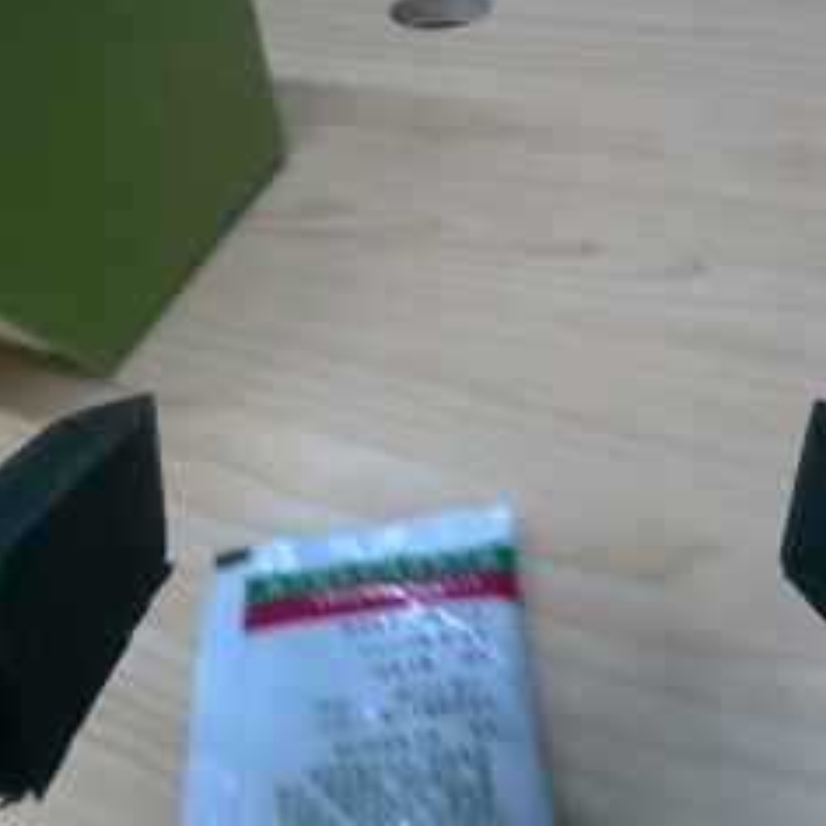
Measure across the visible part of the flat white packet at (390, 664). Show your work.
True span ≈ 6.8 cm
Edge pixels: (197, 664), (530, 664)
Apparent span = 530 − 197 = 333 px
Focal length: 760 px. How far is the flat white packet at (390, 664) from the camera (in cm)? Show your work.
Depth = focal length × true span ÷ apparent span = 760 × 6.8 ÷ 333 = 15.5 cm
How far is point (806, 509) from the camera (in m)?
0.09
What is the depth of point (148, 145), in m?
0.21
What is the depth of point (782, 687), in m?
0.15
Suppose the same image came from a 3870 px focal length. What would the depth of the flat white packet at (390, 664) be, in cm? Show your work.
Depth = focal length × true span ÷ apparent span = 3870 × 6.8 ÷ 333 = 79.0 cm
